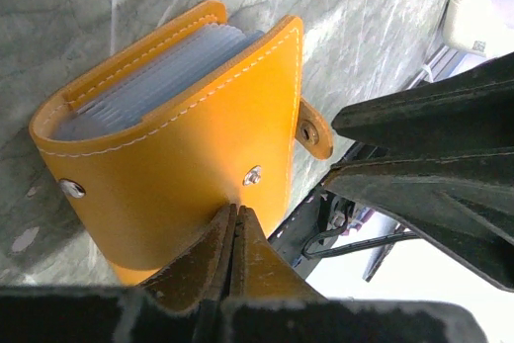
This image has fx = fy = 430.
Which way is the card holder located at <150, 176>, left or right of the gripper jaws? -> My answer: left.
